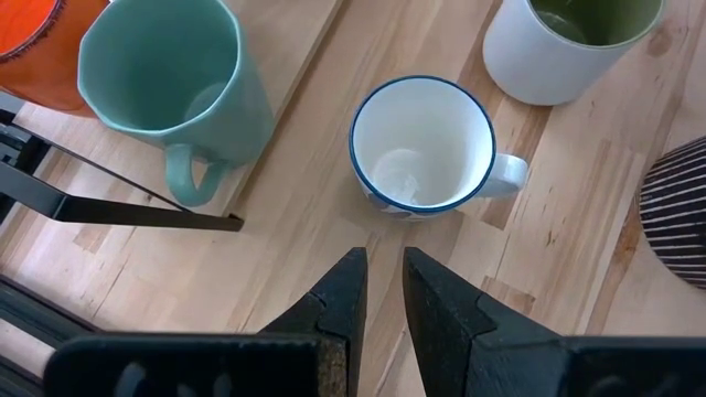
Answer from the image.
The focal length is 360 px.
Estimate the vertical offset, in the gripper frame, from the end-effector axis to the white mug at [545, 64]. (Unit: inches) 2.4in up
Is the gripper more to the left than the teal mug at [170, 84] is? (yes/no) No
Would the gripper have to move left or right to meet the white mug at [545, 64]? Right
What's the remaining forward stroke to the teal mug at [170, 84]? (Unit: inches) 6.3in
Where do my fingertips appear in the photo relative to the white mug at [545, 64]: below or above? Below
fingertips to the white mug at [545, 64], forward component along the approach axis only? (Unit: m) 0.180m
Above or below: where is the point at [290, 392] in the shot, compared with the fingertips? Below
